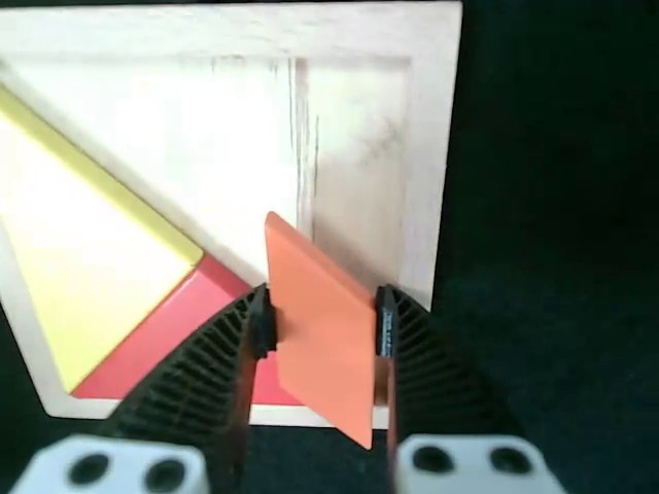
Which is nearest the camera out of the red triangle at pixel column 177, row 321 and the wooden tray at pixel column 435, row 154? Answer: The wooden tray is in front.
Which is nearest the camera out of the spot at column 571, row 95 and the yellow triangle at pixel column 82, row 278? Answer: The spot at column 571, row 95 is in front.
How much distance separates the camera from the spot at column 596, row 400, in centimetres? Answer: I'd say 14.7 cm.
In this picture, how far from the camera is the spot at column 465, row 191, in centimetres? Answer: It's 11.9 cm away.
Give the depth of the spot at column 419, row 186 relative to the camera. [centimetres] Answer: I'd estimate 11.6 cm.
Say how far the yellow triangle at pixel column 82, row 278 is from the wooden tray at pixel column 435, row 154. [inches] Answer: That's roughly 4.0 in.
